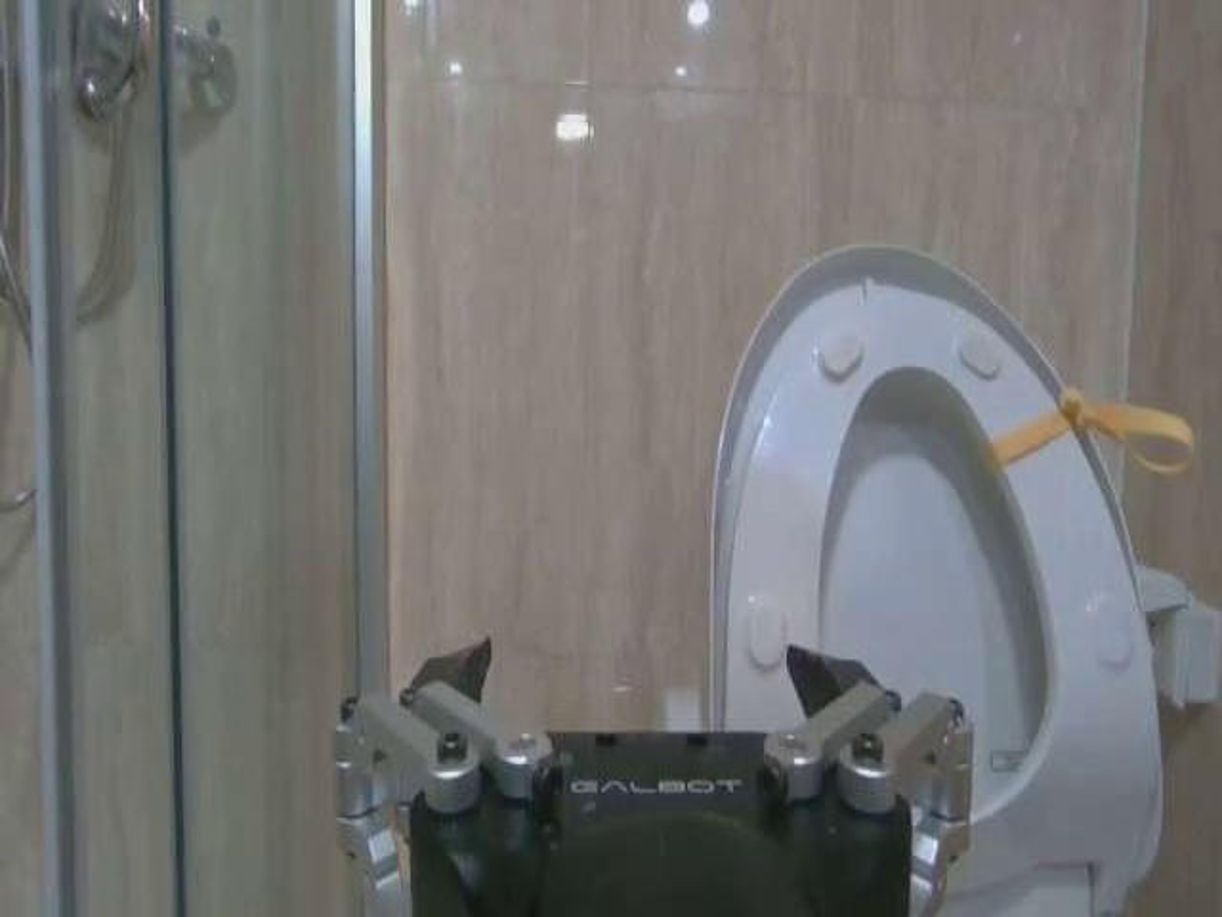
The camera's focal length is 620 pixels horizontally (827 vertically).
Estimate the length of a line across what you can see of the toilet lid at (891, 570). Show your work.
Physical size ≈ 34.6 cm
Edge pixels: (712, 568), (1132, 574)
Size in the image = √((1132 - 712)² + (574 - 568)²) = 420 px
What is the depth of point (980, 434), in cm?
53.8
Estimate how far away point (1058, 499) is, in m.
0.519
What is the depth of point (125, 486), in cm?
80.1
